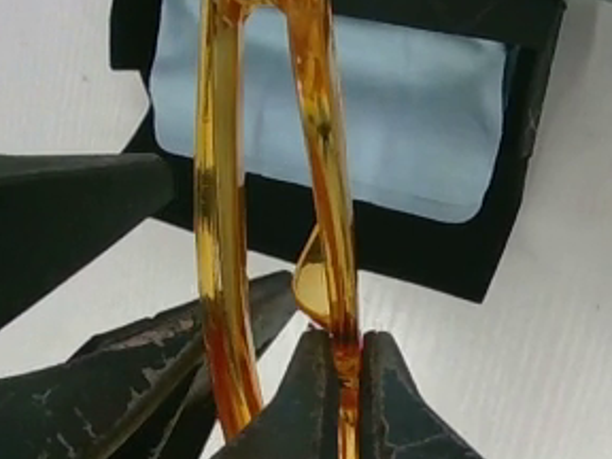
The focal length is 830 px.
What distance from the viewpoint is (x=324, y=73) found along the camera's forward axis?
0.13m

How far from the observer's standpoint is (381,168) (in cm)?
30.3

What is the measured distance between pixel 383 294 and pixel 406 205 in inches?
1.57

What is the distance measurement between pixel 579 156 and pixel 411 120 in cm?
6.0

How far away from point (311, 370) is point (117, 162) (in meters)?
0.08

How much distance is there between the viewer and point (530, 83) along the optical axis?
0.27 metres

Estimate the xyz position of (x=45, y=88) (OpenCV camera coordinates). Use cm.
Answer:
(-11.3, -6.2, 37.3)

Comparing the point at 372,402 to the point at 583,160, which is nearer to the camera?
the point at 372,402

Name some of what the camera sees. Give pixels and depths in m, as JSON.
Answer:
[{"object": "translucent orange-yellow sunglasses", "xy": [317, 103], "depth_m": 0.130}]

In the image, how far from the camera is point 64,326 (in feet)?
1.27

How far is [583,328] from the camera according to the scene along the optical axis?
29.2 cm

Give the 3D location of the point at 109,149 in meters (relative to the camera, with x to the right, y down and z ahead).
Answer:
(-0.084, -0.034, 0.364)

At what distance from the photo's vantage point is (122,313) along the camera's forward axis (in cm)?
37.4

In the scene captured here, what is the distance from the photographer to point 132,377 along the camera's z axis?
12.6 cm

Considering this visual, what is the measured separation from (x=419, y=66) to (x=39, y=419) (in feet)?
0.74

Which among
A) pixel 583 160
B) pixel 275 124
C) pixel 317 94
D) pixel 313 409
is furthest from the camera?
pixel 275 124

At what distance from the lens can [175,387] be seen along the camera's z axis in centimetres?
13.9

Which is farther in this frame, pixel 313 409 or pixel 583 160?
pixel 583 160
